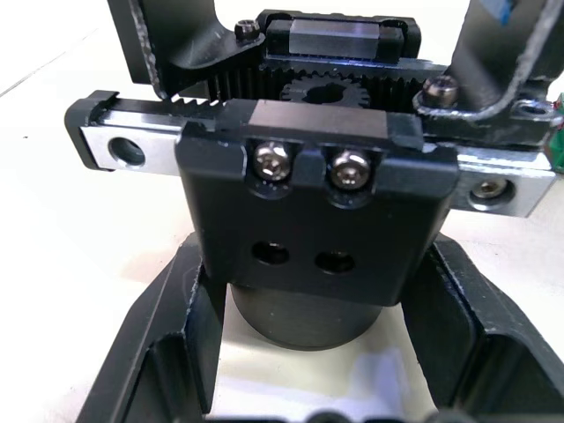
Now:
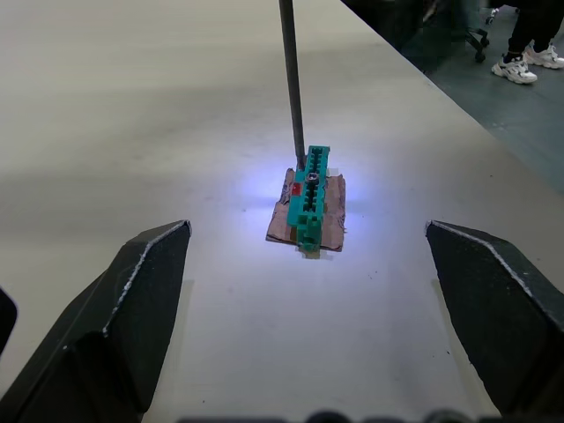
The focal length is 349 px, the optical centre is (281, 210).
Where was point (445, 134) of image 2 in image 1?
out of view
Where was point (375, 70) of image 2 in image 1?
out of view
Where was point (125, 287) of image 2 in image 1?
on the gripper
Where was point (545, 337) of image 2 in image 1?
on the gripper
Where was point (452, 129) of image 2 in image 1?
out of view
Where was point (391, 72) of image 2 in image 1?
out of view
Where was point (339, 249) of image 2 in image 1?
out of view
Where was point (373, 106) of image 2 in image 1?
out of view
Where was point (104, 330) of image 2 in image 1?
on the gripper
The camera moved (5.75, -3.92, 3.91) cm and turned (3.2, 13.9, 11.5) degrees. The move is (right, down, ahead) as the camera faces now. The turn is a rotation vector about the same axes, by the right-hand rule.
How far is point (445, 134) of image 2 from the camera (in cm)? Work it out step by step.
Same point in image 1: out of view, so can't triangulate
Depth by eye ≈ 18.1 cm
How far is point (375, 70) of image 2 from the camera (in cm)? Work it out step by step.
Same point in image 1: out of view, so can't triangulate
Depth by eye ≈ 24.5 cm
